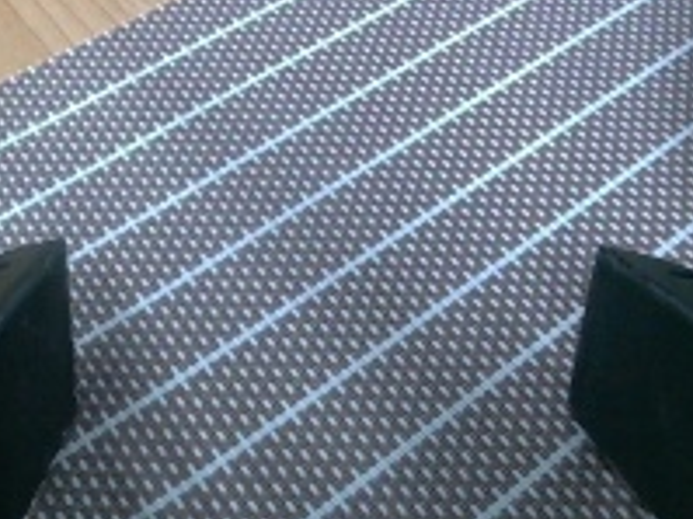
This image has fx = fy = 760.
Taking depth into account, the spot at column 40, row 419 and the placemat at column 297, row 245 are 49 millimetres apart.
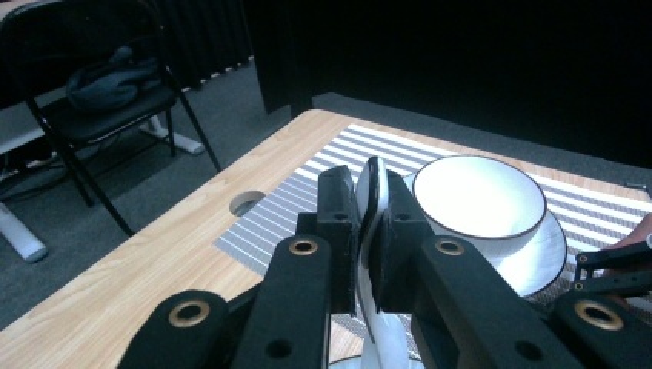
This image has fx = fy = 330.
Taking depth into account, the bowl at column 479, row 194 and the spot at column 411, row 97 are 1215 millimetres apart.
